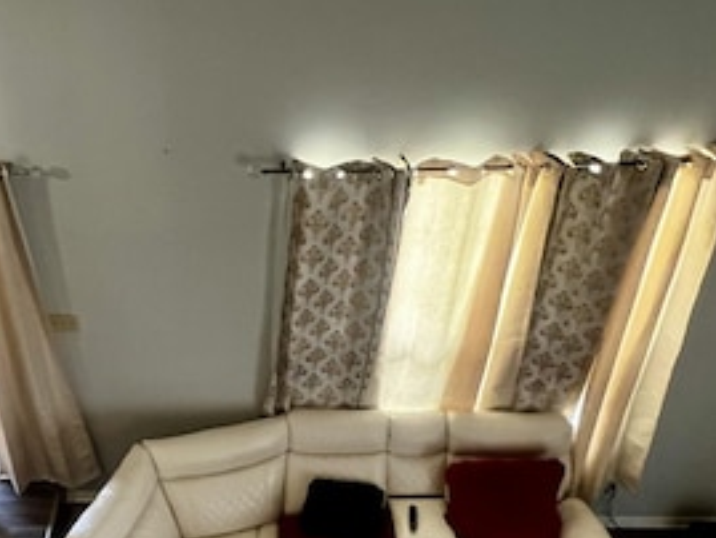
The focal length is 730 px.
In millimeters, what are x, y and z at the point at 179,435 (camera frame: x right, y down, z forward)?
(-997, 933, 3892)

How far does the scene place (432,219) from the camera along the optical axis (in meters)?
3.52

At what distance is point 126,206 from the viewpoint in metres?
3.26

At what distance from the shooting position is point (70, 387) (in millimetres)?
3637

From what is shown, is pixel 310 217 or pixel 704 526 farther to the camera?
pixel 704 526

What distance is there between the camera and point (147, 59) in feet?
9.80

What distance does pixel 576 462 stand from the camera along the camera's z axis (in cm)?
414

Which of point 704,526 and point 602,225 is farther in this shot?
point 704,526

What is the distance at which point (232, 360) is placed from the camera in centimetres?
376

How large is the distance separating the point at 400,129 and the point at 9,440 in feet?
8.44

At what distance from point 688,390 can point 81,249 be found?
3.15 m

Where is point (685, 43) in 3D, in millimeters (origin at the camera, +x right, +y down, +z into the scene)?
(1204, -853, 3336)

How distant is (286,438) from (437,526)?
0.85 m

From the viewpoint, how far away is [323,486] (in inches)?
144

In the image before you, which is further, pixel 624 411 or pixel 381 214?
pixel 624 411

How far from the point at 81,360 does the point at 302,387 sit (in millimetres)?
1171

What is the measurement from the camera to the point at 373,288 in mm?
3559

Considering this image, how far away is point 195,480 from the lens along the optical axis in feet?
11.6

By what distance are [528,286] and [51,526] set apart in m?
2.77

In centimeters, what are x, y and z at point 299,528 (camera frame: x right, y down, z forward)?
(-31, 131, 361)

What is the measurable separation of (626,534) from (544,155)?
2399 mm
